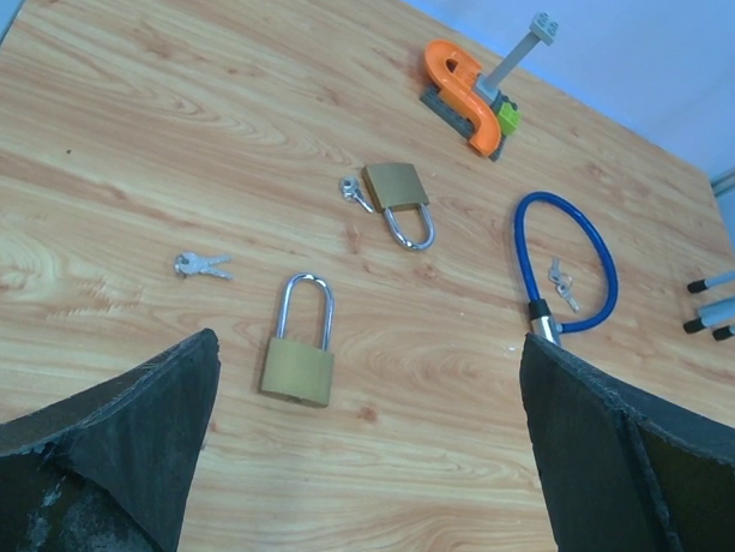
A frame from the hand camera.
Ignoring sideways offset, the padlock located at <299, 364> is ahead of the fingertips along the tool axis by 13 centimeters.
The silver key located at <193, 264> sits 30 centimeters from the gripper's fingertips.
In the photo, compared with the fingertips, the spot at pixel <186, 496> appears lower.
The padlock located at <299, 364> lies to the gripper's left.
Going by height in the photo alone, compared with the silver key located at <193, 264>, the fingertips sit lower.
